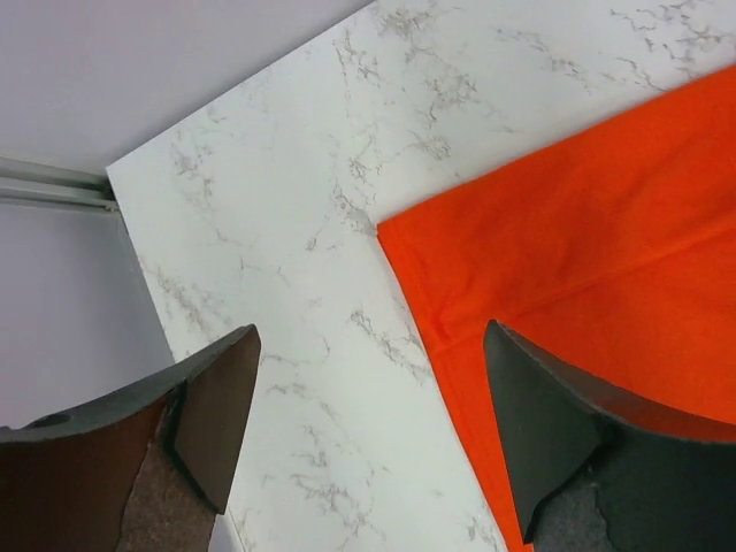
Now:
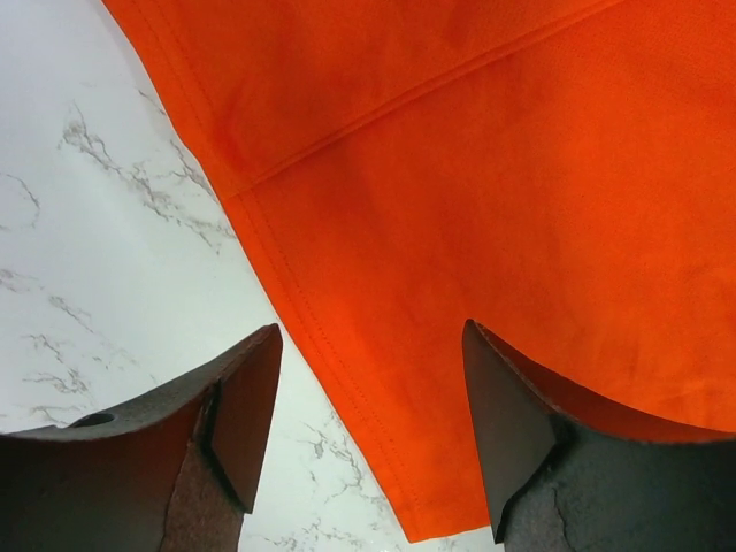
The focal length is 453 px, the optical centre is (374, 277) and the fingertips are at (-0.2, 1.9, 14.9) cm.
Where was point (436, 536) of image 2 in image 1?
out of view
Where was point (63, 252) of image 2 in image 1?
[335, 377]
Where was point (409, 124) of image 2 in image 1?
[537, 320]
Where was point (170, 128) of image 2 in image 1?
[408, 315]
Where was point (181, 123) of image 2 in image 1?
[413, 313]
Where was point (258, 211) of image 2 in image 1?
[449, 362]
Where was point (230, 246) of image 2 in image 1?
[429, 381]
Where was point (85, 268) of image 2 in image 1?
[344, 387]
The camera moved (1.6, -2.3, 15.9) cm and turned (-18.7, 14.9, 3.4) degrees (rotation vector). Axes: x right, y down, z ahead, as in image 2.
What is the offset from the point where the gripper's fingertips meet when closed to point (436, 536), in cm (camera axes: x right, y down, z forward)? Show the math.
In image 1: out of view, so can't triangulate
Depth by eye ≈ 27.2 cm
Right of the camera ≈ 3.8 cm
Down from the camera ≈ 15.7 cm
Offset = (right, down, depth) − fingertips = (3.8, 15.7, 27.2) − (-0.2, 1.9, 14.9) = (4.0, 13.8, 12.3) cm
Would the fingertips close on that exact spot? no
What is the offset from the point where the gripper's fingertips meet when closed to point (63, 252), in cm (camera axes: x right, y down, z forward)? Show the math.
In image 1: (335, 377)
Lens distortion: small
Without the rotation = (335, 377) rotated by (18.7, -14.9, -3.4) degrees = (214, 234)
Shift in x = 214 − 63 = 151 px
Pixels from centre = 214 − 374 = -160 px
Depth = (focal length × move right − pixels from centre × move ahead) / shift = (453 × 1.6 − (-160) × 15.9) / 151 = (724.8 − (-2544)) / 151 = 3268.8 / 151 = 21.6 cm
Right of the camera ≈ -15.0 cm
Down from the camera ≈ -1.2 cm
Offset = (right, down, depth) − fingertips = (-15.0, -1.2, 21.6) − (-0.2, 1.9, 14.9) = (-14.8, -3.1, 6.7) cm
Would the fingertips close on that exact spot? no
